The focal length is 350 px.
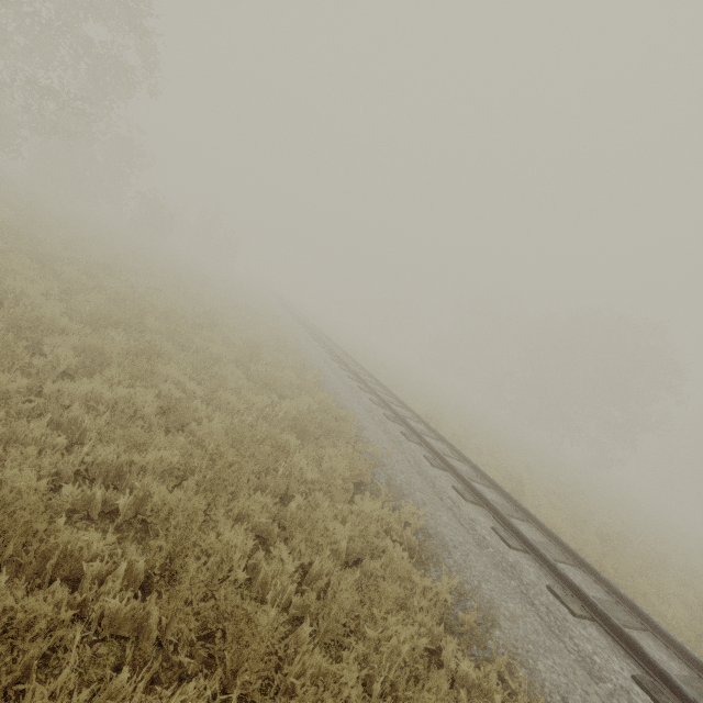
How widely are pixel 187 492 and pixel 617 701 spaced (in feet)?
16.9

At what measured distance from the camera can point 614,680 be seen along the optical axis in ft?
13.1

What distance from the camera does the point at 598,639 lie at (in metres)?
4.57

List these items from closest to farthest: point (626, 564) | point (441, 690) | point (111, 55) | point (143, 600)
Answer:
1. point (143, 600)
2. point (441, 690)
3. point (626, 564)
4. point (111, 55)

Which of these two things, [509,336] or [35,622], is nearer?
[35,622]

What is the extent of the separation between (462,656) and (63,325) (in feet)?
23.4

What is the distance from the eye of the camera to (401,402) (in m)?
13.7

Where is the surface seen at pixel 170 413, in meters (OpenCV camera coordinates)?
(-2.82, 0.97, 5.48)

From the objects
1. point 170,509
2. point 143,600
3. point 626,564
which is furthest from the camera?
point 626,564

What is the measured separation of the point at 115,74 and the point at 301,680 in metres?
23.6

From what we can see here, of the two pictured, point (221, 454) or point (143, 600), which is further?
point (221, 454)

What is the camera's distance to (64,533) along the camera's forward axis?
2.73m

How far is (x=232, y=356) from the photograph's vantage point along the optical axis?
8883mm

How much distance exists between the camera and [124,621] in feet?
8.40

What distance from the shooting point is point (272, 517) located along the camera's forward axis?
4.35m

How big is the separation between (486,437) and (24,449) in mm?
18899

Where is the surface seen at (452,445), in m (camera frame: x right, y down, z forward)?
(3.03, 2.83, 10.59)

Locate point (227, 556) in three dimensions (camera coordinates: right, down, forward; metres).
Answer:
(-1.23, 2.04, 3.50)

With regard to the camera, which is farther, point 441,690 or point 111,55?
point 111,55

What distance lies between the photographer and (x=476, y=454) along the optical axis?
1384cm
